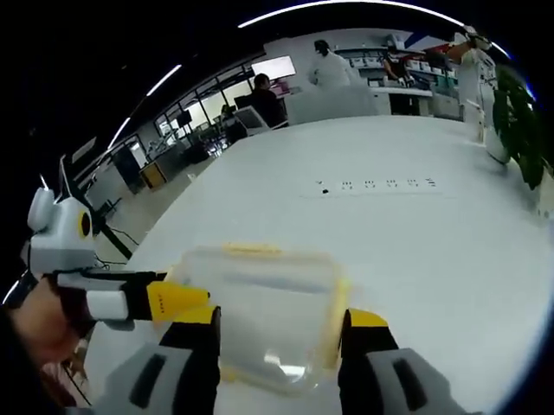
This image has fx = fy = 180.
The distance from the camera to the surface at (195, 173) is 3.33 m.
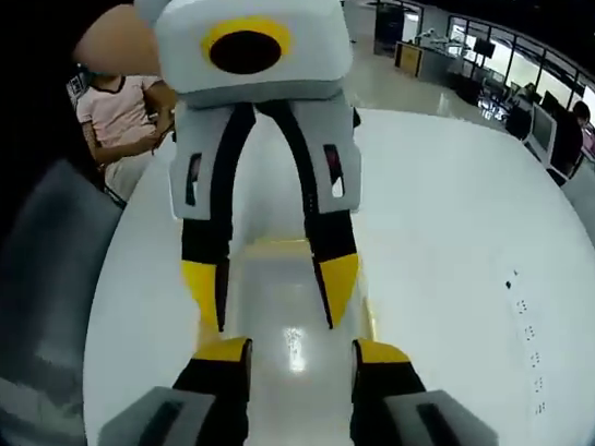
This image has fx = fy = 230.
The distance from the camera to the surface at (332, 49) is 0.07 m.
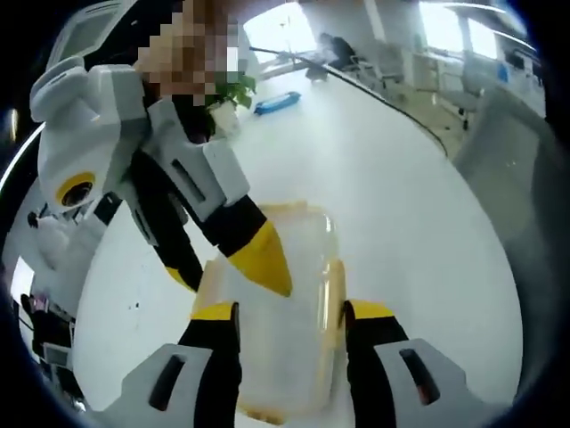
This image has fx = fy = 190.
The distance from the camera to the surface at (373, 317) is 0.08 m.
